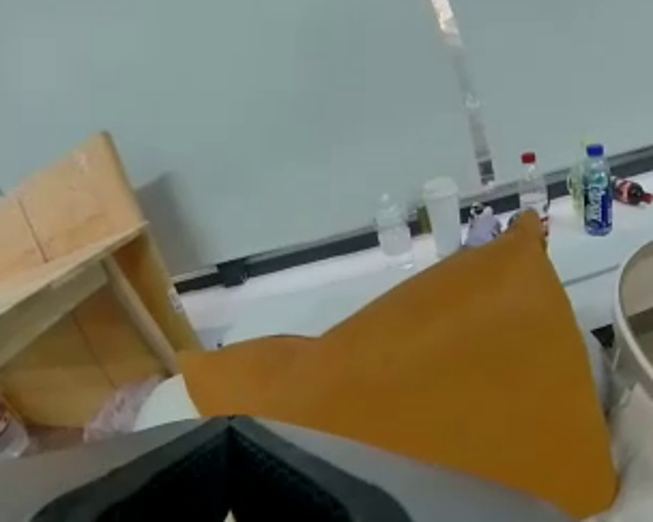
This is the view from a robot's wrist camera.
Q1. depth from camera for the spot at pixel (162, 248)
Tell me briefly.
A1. The camera is separated from the spot at pixel (162, 248) by 101.1cm.

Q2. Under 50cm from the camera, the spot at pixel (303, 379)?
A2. Yep

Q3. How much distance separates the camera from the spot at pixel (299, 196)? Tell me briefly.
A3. Measured from the camera, the spot at pixel (299, 196) is 94.2cm away.

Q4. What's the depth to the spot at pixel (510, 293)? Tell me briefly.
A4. Along the camera's viewing axis, the spot at pixel (510, 293) is 35.4cm out.

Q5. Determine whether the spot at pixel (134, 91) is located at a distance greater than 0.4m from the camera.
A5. Yep

